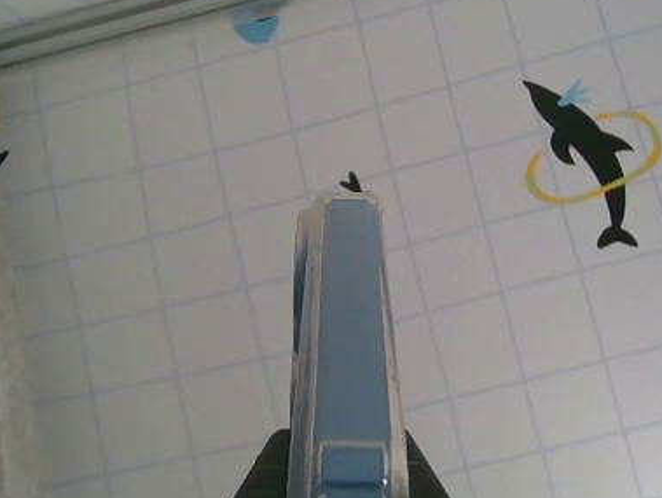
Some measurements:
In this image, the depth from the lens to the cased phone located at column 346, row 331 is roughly 85 millimetres.
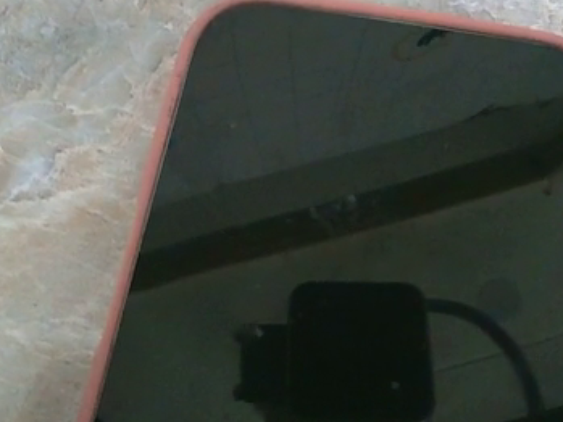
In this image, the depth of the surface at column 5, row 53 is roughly 122 millimetres.
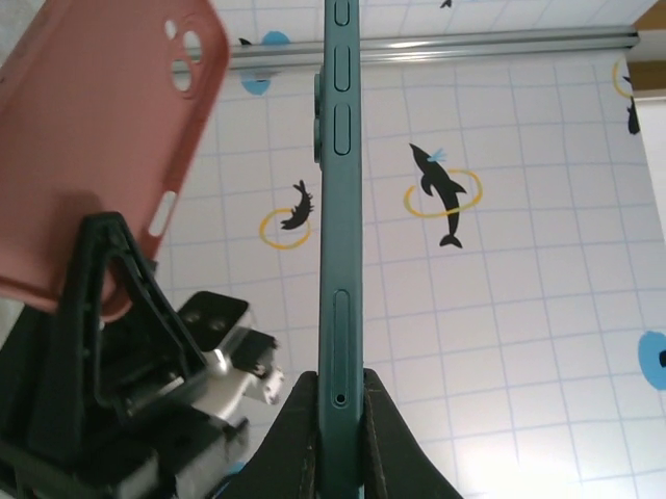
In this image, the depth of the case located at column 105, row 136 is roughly 144 millimetres.
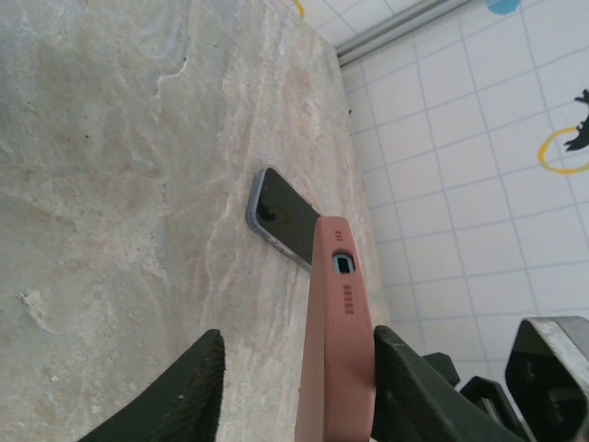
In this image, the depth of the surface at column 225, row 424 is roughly 273 millimetres.
